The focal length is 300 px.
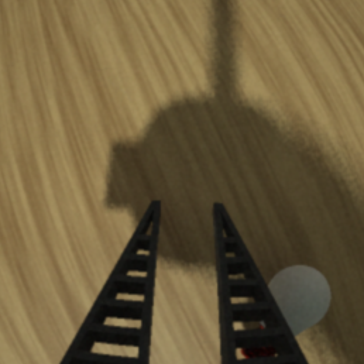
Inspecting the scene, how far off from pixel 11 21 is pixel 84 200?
0.431 feet

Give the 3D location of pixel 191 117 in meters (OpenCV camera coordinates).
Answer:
(0.005, -0.033, 0.153)

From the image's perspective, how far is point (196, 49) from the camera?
0.518 feet

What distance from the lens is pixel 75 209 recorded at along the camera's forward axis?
0.147 meters

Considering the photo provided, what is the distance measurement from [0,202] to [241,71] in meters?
0.153

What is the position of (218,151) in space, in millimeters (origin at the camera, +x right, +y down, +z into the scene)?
(18, -15, 152)

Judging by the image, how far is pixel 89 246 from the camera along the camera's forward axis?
0.145 metres

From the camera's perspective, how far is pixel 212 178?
15.0 cm

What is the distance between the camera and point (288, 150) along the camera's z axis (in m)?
0.153

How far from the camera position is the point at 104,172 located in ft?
0.490

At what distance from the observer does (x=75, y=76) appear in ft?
0.508

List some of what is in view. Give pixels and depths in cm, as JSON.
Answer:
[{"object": "bulb", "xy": [297, 302], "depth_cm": 11.5}]

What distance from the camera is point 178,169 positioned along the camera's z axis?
0.493 feet
